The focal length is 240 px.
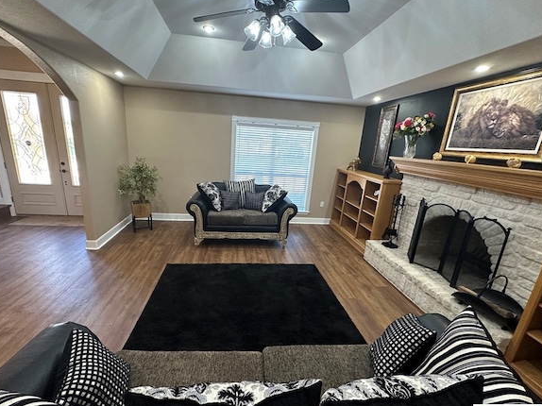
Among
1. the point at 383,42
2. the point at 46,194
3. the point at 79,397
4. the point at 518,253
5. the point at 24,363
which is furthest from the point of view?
the point at 46,194

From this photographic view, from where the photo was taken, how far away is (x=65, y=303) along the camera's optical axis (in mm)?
2162

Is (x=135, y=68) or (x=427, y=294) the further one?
(x=135, y=68)

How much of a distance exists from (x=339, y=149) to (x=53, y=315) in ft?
16.2

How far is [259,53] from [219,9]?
102 cm

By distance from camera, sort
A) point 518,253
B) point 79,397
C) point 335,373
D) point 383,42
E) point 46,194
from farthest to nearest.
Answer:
point 46,194
point 383,42
point 518,253
point 335,373
point 79,397

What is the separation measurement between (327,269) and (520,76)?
266 centimetres

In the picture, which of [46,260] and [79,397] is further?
[46,260]

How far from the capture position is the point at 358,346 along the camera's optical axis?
1.43 meters

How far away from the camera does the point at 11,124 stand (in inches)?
154

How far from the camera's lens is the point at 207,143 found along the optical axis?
14.9ft

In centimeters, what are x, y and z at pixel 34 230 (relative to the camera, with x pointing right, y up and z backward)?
(-381, -45, -361)

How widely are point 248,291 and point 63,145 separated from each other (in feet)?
14.1

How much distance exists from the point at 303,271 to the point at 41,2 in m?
3.42

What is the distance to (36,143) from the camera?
13.3 feet

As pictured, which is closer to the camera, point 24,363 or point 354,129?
point 24,363

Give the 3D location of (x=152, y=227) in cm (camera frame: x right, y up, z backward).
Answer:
(-219, -45, -424)

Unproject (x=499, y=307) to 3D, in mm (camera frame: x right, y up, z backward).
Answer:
(1841, -847, -1992)

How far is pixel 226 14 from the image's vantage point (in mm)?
2016

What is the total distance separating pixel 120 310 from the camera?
7.06 feet

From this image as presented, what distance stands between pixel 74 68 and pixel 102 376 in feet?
11.3

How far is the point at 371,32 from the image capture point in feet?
9.86

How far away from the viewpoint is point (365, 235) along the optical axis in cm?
408
